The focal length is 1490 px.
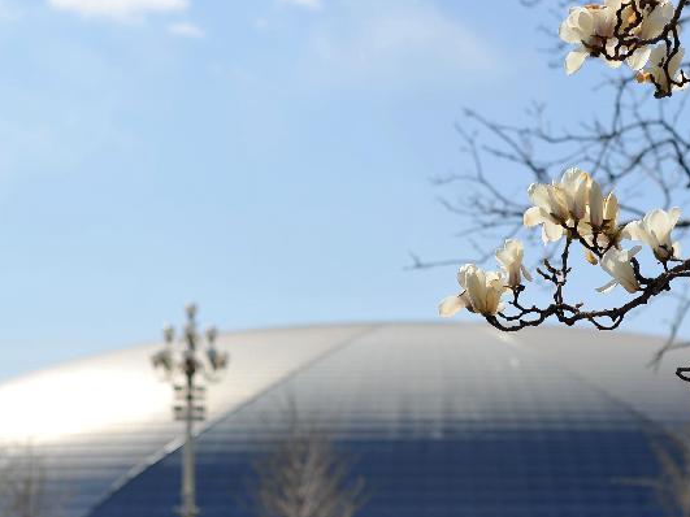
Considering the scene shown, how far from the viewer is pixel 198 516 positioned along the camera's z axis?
70.9m

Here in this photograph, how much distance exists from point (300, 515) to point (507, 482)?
13244 millimetres

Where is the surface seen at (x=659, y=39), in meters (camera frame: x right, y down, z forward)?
(1.11, -0.77, 5.22)

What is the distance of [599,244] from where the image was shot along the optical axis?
509cm

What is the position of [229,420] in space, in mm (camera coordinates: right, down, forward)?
(-5720, 8017, 74176)

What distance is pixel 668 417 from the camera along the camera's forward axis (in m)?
73.9

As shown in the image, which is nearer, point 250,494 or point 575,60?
point 575,60

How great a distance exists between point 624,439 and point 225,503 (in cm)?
1951

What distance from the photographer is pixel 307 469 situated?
6080 cm

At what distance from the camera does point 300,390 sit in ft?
247

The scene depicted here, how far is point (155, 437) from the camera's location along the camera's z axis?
74777 mm

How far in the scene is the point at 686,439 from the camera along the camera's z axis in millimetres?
67093

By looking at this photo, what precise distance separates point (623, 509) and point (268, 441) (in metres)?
17.3

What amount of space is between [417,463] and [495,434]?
4092mm

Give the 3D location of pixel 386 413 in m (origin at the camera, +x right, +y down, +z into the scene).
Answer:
(2.06, 7.69, 73.75)

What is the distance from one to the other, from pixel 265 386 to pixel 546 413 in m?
14.3

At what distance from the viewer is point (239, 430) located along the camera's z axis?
73.4 metres

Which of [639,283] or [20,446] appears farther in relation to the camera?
[20,446]

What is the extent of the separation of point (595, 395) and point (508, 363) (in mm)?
5777

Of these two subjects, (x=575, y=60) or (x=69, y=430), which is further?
(x=69, y=430)

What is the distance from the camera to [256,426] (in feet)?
240
